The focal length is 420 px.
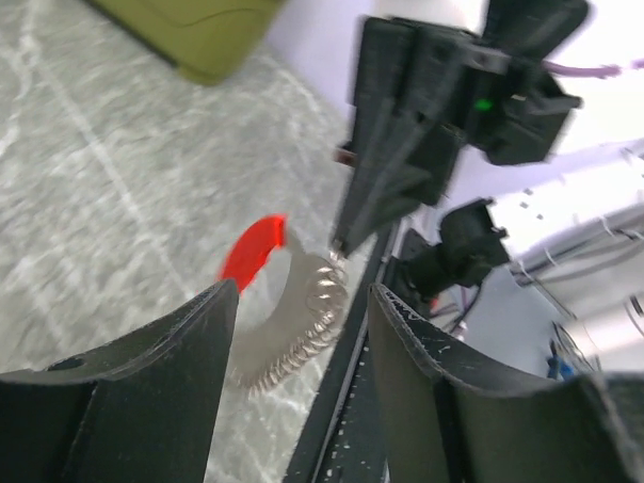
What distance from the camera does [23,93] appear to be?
37.1 cm

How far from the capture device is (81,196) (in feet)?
1.167

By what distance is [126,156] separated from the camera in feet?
1.334

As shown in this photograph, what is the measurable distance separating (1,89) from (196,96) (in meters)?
0.207

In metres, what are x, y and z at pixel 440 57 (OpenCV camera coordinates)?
(0.059, -0.092, 0.208)

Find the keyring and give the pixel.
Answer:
(302, 294)

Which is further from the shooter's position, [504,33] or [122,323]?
[122,323]

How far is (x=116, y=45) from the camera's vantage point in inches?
18.74

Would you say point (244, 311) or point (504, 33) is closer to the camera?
point (504, 33)

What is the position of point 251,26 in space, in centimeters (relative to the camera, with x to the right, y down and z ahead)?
(-8.0, -24.4, 46.8)

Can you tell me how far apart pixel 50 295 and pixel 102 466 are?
289 mm

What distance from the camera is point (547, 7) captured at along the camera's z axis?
25.4cm

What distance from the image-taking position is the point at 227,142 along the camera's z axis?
511 millimetres

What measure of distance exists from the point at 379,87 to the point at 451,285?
0.382 m

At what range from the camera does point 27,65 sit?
388 millimetres

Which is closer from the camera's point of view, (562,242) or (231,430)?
(231,430)

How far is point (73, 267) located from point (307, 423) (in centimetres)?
24.2

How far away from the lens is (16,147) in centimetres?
34.1
